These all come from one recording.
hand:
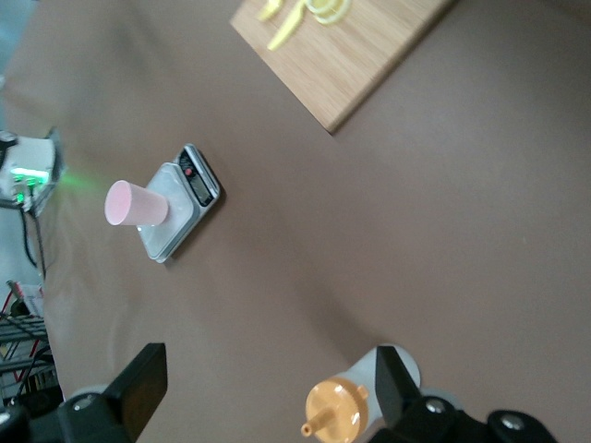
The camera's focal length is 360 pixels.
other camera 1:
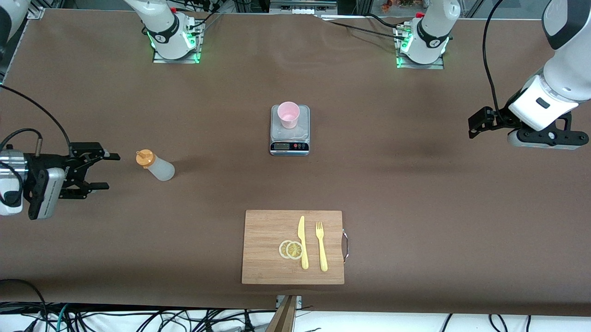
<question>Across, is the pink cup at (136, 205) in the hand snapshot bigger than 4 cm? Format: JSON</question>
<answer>{"value": true}</answer>
